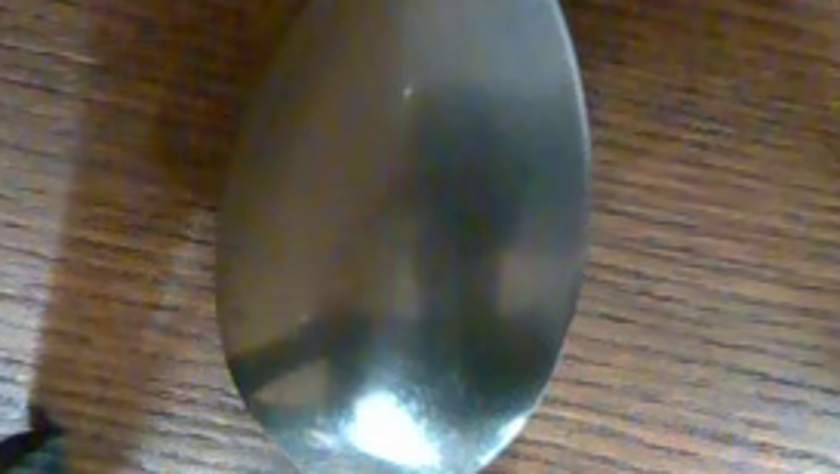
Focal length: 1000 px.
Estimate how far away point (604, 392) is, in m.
0.09
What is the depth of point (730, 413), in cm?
9.4
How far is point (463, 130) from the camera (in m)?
0.07
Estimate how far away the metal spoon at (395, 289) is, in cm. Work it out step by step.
Actual size ≈ 2.9 cm
Edges: (216, 278), (575, 300)
Size in pixels = √((575 - 216)² + (300 - 278)²) = 360 px
Distance = focal length × actual size / size in pixels = 1000 × 2.9 / 360 = 8.1 cm
